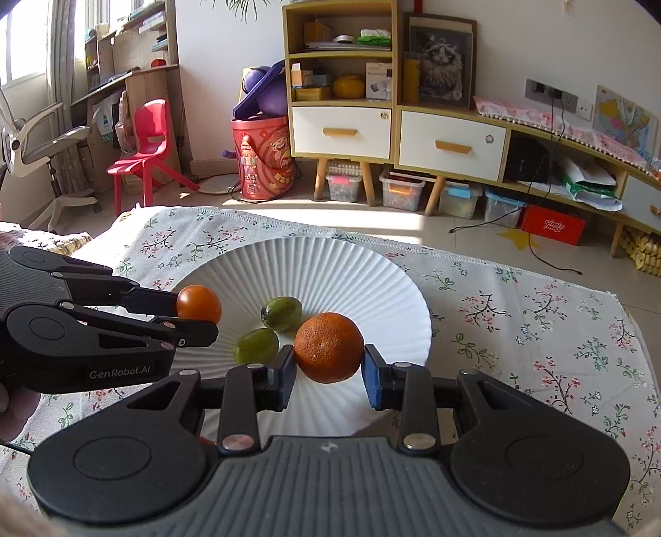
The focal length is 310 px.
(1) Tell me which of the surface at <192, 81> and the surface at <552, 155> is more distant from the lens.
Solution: The surface at <192, 81>.
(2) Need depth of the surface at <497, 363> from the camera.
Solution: 22.3 centimeters.
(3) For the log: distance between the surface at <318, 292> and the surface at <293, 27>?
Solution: 107.4 centimeters.
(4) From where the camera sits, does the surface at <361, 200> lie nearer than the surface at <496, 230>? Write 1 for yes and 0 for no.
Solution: 0
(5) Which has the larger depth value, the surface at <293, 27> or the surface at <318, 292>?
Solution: The surface at <293, 27>.
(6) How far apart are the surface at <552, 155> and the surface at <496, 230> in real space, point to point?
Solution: 38.7 centimeters.
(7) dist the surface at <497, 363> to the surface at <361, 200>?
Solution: 104.7 centimeters.
